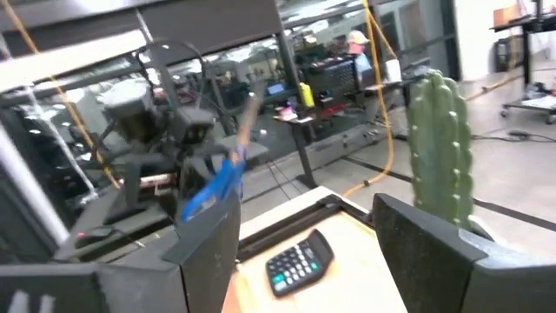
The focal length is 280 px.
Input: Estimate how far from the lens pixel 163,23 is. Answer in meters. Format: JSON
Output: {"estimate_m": 3.102}
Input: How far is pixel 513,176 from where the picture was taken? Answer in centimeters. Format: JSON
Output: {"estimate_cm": 214.0}
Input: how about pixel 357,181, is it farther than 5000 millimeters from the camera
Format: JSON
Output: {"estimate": false}
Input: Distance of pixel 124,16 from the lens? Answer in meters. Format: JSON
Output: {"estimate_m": 2.988}
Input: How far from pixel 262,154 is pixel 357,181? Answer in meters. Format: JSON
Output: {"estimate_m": 1.981}
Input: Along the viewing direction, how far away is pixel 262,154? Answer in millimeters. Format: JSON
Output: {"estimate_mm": 1104}
